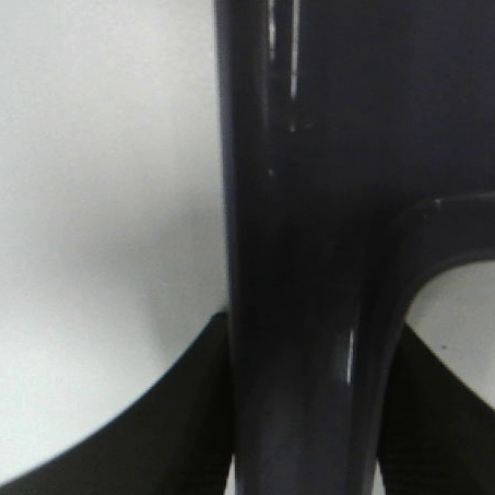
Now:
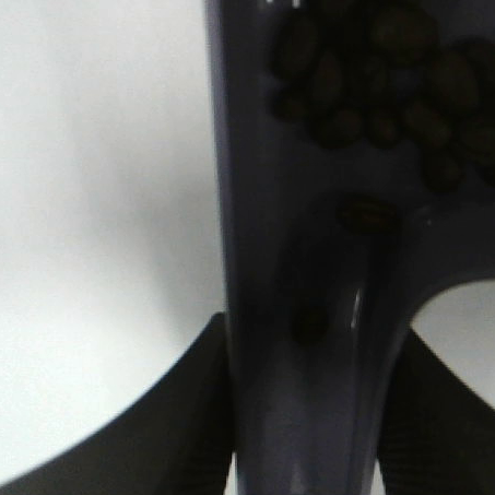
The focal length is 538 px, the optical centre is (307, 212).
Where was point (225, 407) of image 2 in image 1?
on the gripper
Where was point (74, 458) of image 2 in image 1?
on the gripper
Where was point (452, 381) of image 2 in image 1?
on the gripper
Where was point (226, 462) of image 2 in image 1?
on the gripper
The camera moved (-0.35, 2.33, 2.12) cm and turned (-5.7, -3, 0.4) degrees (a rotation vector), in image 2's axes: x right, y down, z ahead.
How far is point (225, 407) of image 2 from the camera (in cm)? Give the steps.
Same point in image 1: it moves with the camera, so can't triangulate
Depth ≈ 9.8 cm
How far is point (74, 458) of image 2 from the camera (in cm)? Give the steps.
Same point in image 1: it moves with the camera, so can't triangulate
Depth ≈ 6.6 cm
